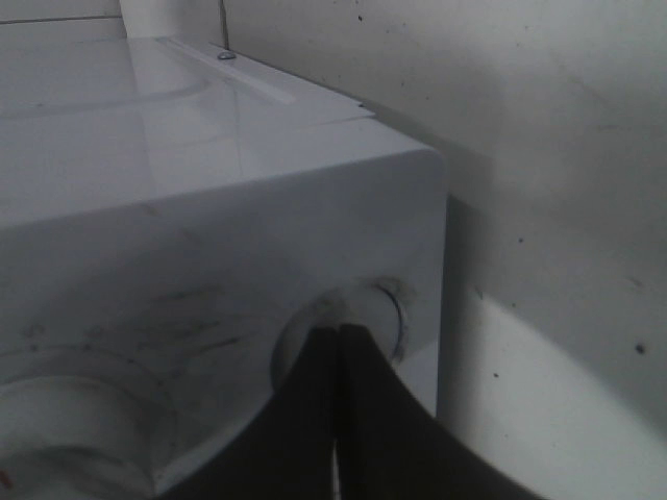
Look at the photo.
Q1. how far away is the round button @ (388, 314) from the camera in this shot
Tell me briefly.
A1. Measured from the camera, the round button @ (388, 314) is 124 mm away.

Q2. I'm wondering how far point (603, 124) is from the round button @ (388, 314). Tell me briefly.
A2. As the crow flies, the round button @ (388, 314) to point (603, 124) is 61 mm.

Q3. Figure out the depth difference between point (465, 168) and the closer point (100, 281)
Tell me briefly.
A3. From the camera, point (465, 168) is more distant than point (100, 281) by 50 mm.

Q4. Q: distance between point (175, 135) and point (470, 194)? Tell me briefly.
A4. Taking depth into account, point (175, 135) and point (470, 194) are 78 mm apart.

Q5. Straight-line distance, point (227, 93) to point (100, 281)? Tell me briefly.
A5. The Euclidean distance from point (227, 93) to point (100, 281) measures 100 mm.

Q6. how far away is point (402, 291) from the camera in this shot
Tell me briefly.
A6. Relative to the camera, point (402, 291) sits at a depth of 124 mm.

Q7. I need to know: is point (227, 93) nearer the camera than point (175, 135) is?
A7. no

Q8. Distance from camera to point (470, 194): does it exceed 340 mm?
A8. no

